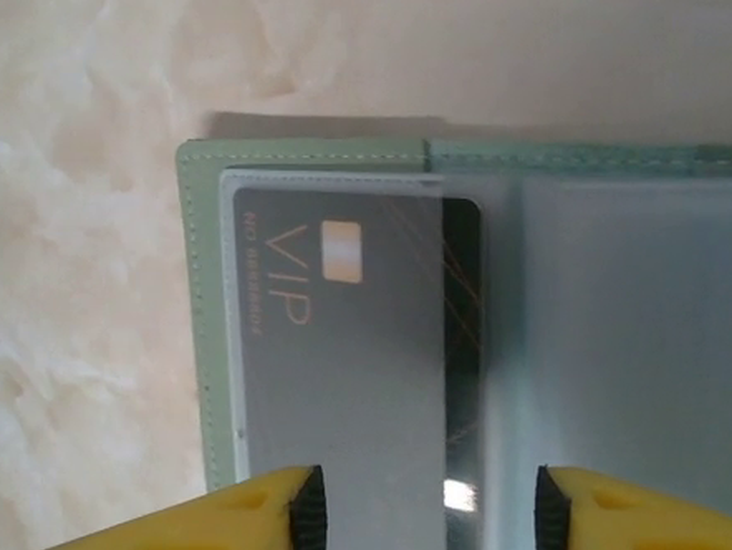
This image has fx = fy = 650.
What's the depth of the grey card @ column 346, row 378 in this frame?
=> 124 mm
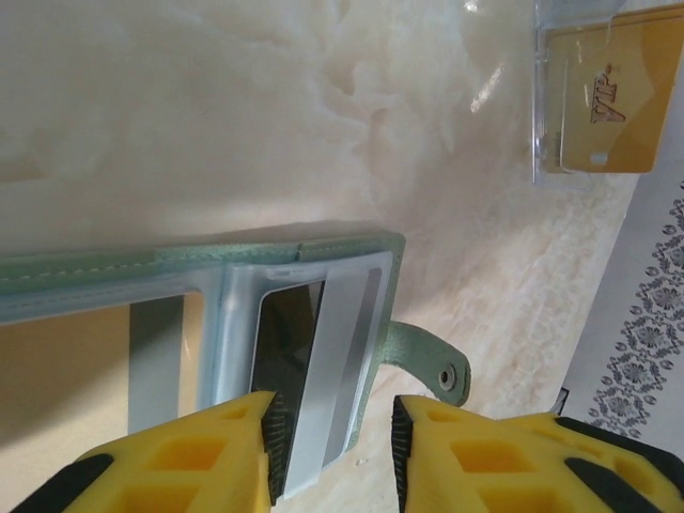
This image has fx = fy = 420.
What's the depth of the spot at column 525, row 312 in this frame?
=> 341 mm
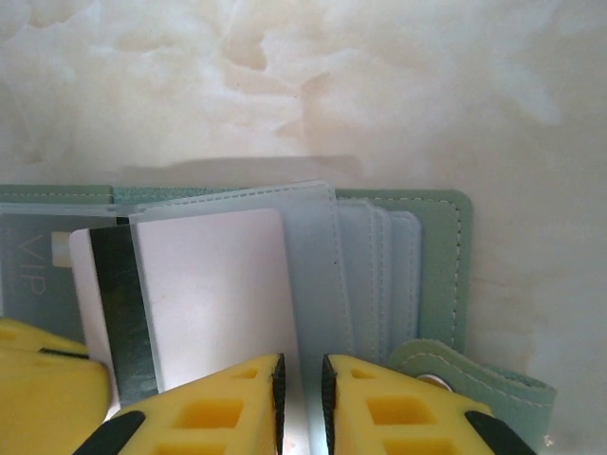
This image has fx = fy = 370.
What's the depth of the spot at column 494, row 227 in this frame?
=> 85 mm
